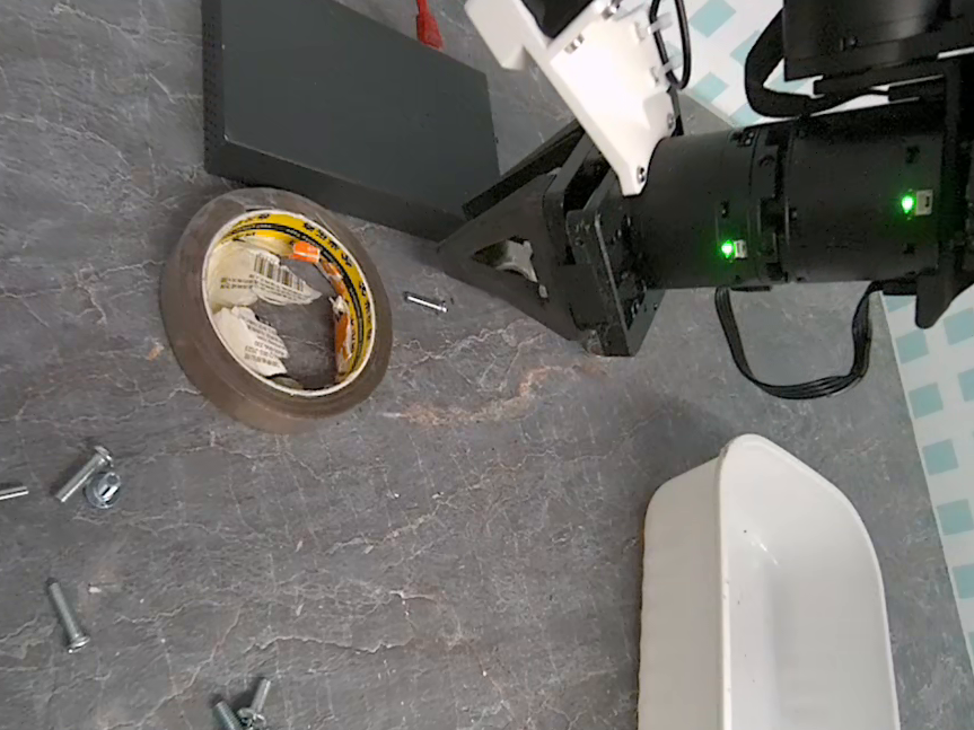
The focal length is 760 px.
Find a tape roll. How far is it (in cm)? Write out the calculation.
Position in the image: (275, 222)
Edge pixels: (218, 197), (328, 418)
Apparent span = √((328 - 218)² + (418 - 197)²) = 247 px
Actual span ≈ 9.8 cm
Distance = focal length · actual span / apparent span = 760 · 9.8 / 247 = 30.2 cm
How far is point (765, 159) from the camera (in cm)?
26.6
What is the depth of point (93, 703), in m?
0.251
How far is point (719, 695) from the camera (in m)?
0.352
